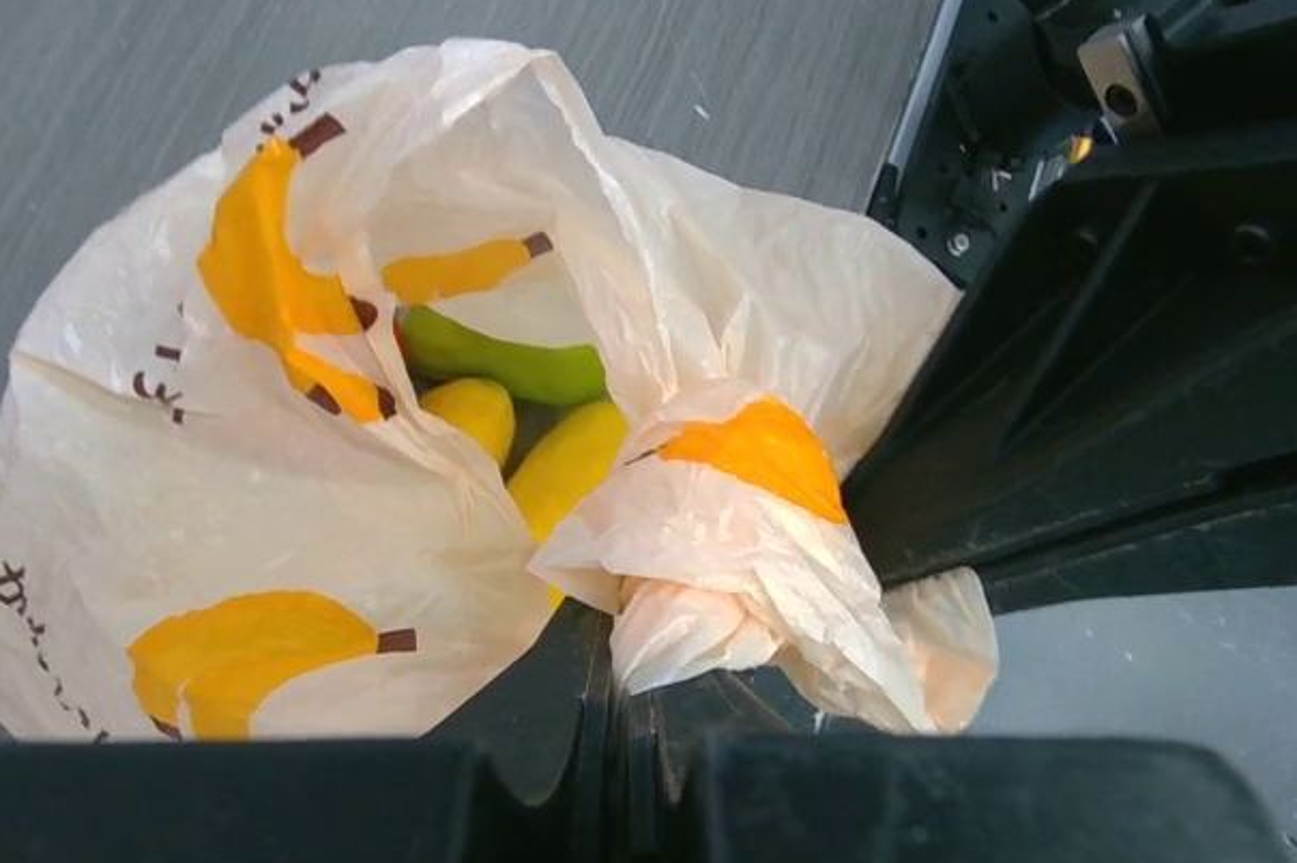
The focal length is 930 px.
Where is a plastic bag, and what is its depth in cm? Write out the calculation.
Location: (256, 578)
Endpoints: (8, 393), (908, 383)
Size in pixels = sqrt((908 - 8)^2 + (393 - 383)^2) = 900 px
Real size ≈ 15.2 cm
Distance = focal length * real size / size in pixels = 930 * 15.2 / 900 = 15.7 cm
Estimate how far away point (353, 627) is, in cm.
15.7
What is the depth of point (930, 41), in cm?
49.1
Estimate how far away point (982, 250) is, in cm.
47.3
